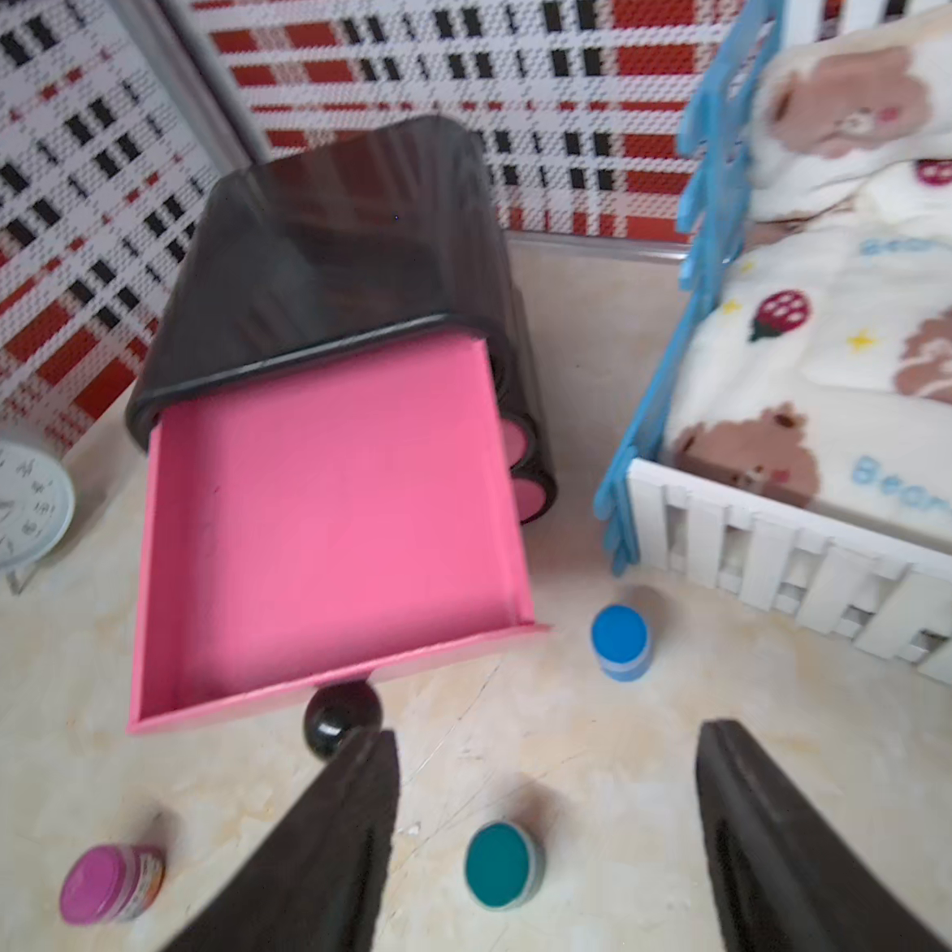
### So how far away from us is the teal can at (504, 864) in this picture?
25.7 cm

### How far away is the blue can at (621, 641) from the hand's fingertips?
21.5 cm

### The gripper must shift which way to line up with the teal can at (504, 864), left or right?
Left

